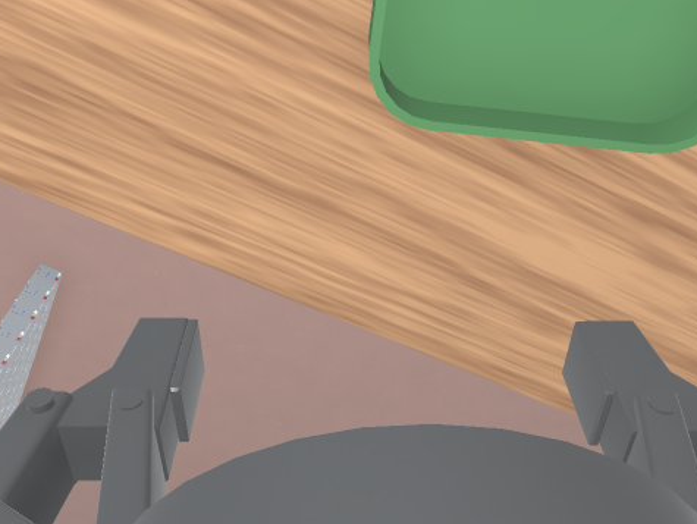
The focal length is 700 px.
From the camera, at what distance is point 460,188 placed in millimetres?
383

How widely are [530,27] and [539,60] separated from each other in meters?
0.02

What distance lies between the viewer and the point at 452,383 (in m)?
1.70

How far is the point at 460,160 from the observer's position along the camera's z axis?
37.3 centimetres

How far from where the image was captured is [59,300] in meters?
1.58

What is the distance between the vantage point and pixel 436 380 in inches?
66.72

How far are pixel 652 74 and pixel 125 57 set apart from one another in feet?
0.84

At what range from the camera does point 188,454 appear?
185.6cm

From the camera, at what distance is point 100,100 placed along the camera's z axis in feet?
1.17

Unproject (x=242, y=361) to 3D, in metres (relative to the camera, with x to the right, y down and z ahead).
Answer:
(-0.252, 0.238, 1.672)

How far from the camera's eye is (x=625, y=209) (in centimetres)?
38.8

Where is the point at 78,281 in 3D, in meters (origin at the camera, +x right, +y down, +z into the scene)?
(-0.600, 0.043, 1.547)

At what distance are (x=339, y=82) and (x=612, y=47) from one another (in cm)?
13.1

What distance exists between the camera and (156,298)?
157.1cm

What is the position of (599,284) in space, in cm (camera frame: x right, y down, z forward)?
(14.6, 1.3, 41.6)
